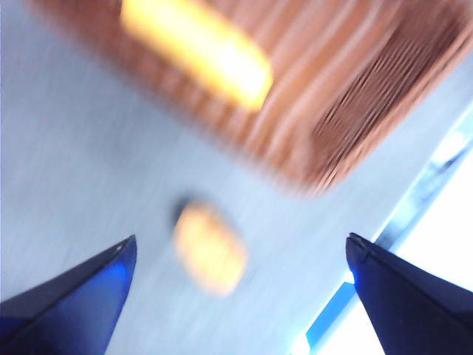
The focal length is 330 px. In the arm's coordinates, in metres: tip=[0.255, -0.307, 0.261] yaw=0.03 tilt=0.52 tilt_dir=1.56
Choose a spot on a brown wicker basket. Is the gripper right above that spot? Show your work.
Brown wicker basket: at (353, 63)
Going straight down, the gripper lands at: (237, 236)
Gap right in the image ≈ 0.125 m
Gap up in the image ≈ 0.184 m
Image right, in the arm's axes = (cos(yaw), sin(yaw)) = (cos(0.03), sin(0.03)) = (1.000, 0.030)
Image up, in the arm's axes = (-sin(yaw), cos(yaw)) = (-0.030, 1.000)
Move = gap right × image right + gap up × image up = 0.125 × (1.000, 0.030) + 0.184 × (-0.030, 1.000) = (0.119, 0.188) m
New position = tip + move = (0.255, -0.307) + (0.119, 0.188) = (0.374, -0.119) m
Distance to move = √(0.119² + 0.188²) = 0.222 m
Lined up (within 0.02 m)? 0.222 ≥ 0.02, so no
